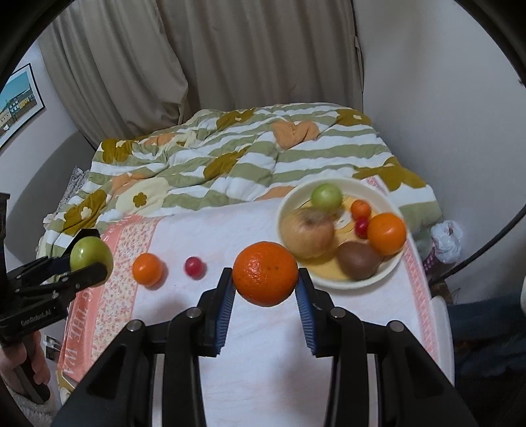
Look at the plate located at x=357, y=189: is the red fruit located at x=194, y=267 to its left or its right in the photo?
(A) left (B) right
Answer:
A
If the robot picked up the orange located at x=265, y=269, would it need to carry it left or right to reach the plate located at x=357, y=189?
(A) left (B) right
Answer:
B
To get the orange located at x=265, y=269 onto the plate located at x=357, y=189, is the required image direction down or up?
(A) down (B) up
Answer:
B
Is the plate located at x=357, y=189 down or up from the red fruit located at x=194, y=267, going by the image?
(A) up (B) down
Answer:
A
